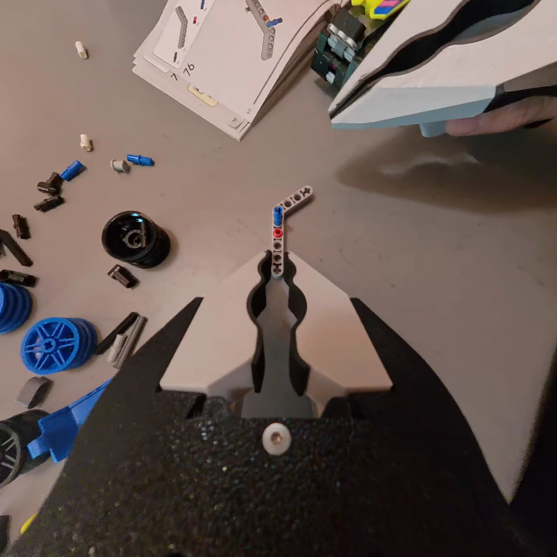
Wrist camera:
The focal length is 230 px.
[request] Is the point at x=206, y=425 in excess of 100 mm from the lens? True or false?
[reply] false
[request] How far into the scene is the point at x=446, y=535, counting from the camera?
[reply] roughly 38 mm
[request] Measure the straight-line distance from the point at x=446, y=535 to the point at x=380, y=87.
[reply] roughly 143 mm
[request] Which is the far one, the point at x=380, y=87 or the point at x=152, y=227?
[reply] the point at x=152, y=227
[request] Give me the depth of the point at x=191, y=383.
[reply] roughly 65 mm
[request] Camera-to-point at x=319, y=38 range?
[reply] roughly 156 mm
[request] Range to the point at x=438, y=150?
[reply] roughly 172 mm
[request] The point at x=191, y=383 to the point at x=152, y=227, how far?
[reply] roughly 105 mm
